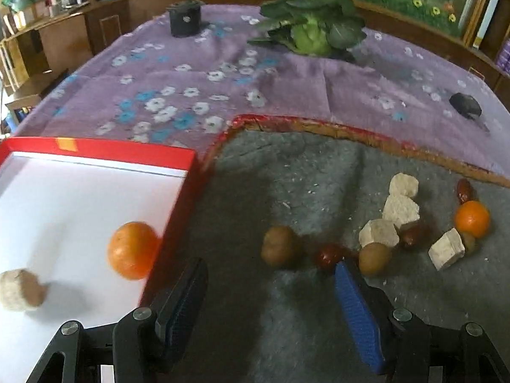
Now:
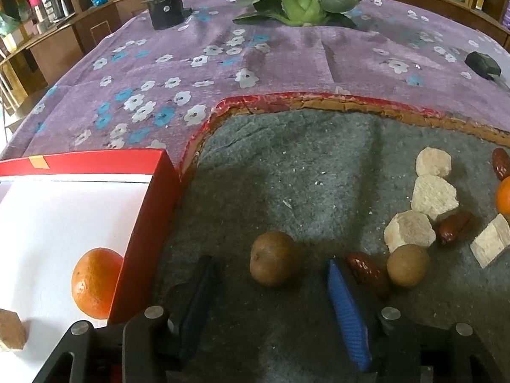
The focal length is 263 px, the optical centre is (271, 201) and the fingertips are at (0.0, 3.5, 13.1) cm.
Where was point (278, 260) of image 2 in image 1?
[283, 247]
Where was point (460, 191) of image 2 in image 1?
[423, 209]
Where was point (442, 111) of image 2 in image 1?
[418, 145]
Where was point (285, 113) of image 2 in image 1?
[289, 134]
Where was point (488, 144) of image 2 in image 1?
[455, 175]
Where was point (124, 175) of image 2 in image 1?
[153, 167]
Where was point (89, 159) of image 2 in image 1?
[120, 148]
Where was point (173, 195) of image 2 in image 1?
[196, 189]
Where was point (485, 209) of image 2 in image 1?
[445, 226]
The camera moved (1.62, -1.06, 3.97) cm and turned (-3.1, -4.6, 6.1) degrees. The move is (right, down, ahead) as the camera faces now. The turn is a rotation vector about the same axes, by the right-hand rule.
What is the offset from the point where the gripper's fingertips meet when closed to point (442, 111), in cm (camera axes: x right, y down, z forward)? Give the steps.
In image 1: (418, 145)
Lens distortion: too large to triangulate
Depth by eye ≈ 18.2 cm
Right of the camera ≈ 14.8 cm
Down from the camera ≈ -7.8 cm
From the fingertips = (right, down, depth) − fingertips = (14.8, -7.8, 18.2) − (0.0, 3.5, 13.1) = (14.8, -11.3, 5.1) cm
Between the fingers? no
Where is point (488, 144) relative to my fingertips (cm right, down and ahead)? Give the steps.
In image 1: (455, 175)
Lens distortion: too large to triangulate
Depth by eye ≈ 16.6 cm
Right of the camera ≈ 19.0 cm
Down from the camera ≈ -4.9 cm
From the fingertips = (right, down, depth) − fingertips = (19.0, -4.9, 16.6) − (0.0, 3.5, 13.1) = (19.0, -8.4, 3.5) cm
Between the fingers? no
